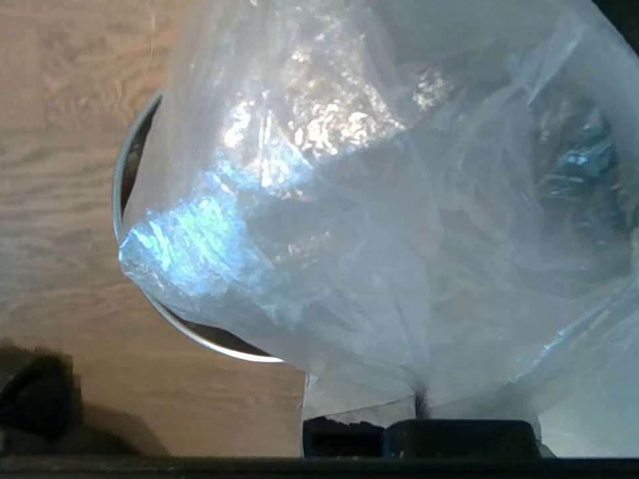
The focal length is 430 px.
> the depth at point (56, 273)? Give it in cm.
around 62.1 cm
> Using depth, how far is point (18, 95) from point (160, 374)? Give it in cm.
around 41.6 cm
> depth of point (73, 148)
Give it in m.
around 0.591 m
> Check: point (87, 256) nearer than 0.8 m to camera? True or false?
true
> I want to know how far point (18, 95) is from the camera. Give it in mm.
around 588 mm
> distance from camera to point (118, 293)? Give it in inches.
around 24.3 in
